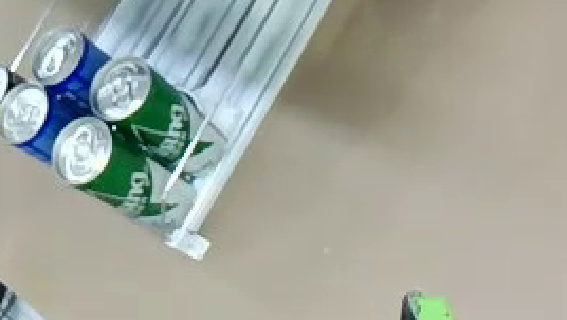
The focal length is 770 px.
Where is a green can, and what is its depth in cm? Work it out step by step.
Location: (94, 160)
Opposite edges: (104, 201), (140, 151)
Size in the image = sqrt((140 - 104)^2 + (201 - 151)^2) = 62 px
True size ≈ 4.5 cm
Distance from the camera = focal length * true size / size in the image = 770 * 4.5 / 62 = 55.9 cm
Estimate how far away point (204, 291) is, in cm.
61.4
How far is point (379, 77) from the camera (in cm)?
62.4
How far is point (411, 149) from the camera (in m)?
0.584
